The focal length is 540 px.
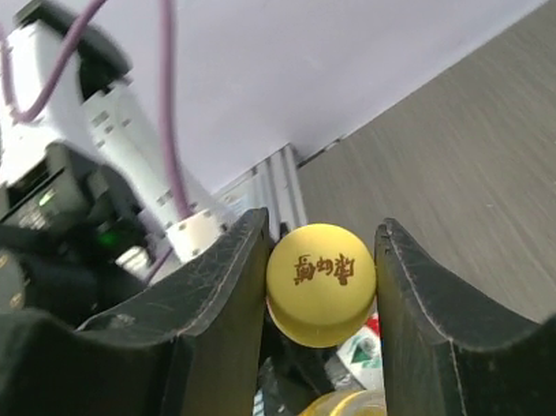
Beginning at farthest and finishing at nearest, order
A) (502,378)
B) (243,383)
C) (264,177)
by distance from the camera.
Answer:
(264,177)
(243,383)
(502,378)

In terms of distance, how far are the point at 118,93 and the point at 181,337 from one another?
19.99 inches

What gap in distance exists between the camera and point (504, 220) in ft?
1.77

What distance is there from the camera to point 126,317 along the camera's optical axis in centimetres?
7.9

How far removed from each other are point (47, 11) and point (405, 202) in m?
0.43

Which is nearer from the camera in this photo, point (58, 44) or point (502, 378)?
point (502, 378)

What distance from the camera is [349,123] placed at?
875 mm

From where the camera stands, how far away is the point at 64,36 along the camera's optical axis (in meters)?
0.49

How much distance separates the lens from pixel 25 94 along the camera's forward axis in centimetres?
42.8

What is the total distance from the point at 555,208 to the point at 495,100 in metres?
0.20

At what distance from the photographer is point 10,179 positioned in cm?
38.0

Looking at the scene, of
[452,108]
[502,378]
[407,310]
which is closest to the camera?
[502,378]

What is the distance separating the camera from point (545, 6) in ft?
2.27

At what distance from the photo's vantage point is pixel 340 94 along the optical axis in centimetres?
83.9

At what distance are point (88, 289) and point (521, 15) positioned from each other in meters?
0.69

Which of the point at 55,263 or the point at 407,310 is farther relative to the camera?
the point at 55,263

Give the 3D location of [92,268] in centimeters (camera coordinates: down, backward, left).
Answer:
(3.5, -33.1, 10.9)

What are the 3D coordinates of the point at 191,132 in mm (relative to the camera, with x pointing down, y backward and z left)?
(-121, -863, 136)

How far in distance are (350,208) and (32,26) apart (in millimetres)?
416

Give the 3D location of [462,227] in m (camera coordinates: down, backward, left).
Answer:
(0.021, -0.570, -0.201)

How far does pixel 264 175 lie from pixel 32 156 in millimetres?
520

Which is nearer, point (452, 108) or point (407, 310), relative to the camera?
point (407, 310)

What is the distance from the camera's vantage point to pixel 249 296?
0.377ft
